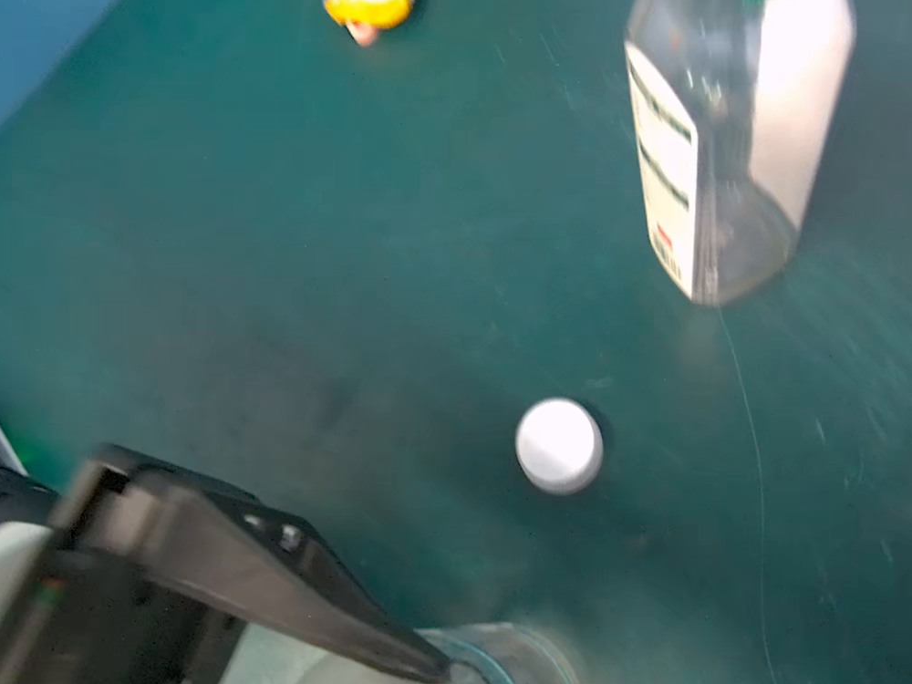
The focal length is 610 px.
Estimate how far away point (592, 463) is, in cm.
29.1
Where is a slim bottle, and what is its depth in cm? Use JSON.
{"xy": [741, 20], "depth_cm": 18.4}
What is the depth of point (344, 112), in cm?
41.5
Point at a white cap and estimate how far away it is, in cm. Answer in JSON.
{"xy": [559, 446], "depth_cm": 29.4}
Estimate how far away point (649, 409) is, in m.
0.30
